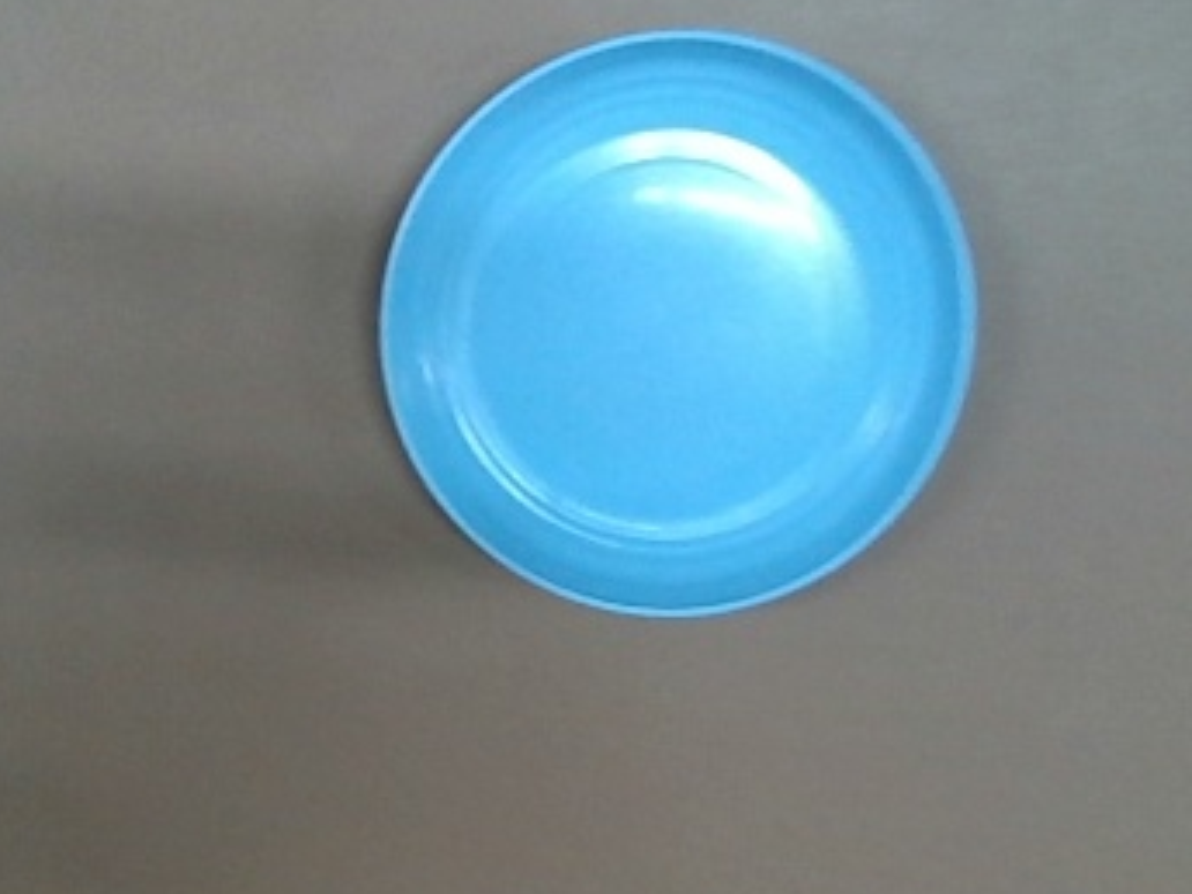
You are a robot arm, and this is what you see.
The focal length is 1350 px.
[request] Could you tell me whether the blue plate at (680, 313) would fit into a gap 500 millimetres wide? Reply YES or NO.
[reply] YES
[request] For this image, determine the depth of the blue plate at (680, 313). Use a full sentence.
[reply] The blue plate at (680, 313) is at a depth of 46.6 centimetres.
